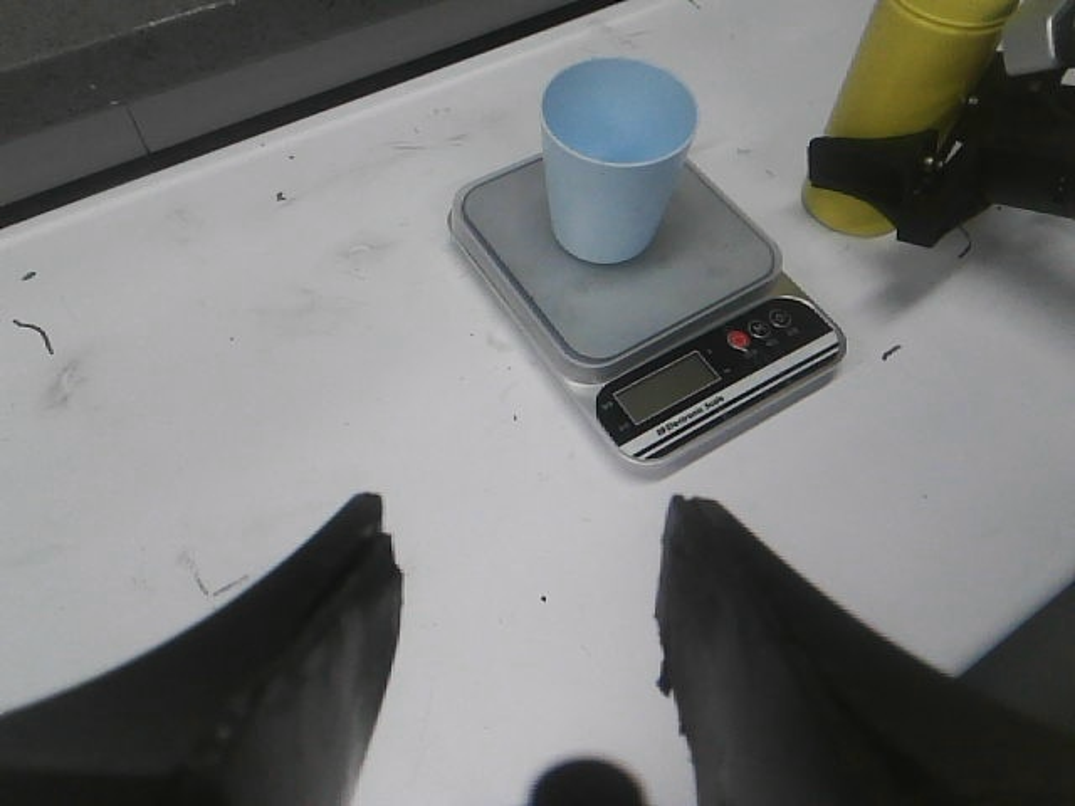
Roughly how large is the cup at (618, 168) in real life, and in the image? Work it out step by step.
True size ≈ 9.9 cm
Edges: (618, 57), (618, 261)
Size in the image = 261 − 57 = 204 px
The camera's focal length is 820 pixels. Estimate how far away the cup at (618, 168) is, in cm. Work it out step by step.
Distance from the camera = focal length × true size ÷ size in the image = 820 × 9.9 ÷ 204 = 39.8 cm
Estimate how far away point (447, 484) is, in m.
0.41
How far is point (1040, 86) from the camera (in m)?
0.40
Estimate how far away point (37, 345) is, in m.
0.45
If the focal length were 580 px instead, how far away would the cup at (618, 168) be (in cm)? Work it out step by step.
Distance from the camera = focal length × true size ÷ size in the image = 580 × 9.9 ÷ 204 = 28.1 cm
